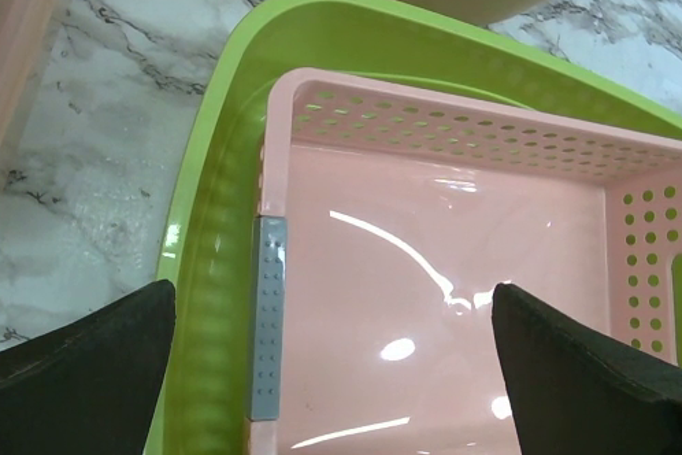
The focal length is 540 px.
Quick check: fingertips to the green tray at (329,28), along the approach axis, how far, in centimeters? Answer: 15.8 cm
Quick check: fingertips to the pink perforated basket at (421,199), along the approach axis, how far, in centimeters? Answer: 15.3 cm
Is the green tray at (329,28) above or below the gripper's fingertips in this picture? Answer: Above
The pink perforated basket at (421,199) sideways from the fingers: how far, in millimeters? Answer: Right 48 mm
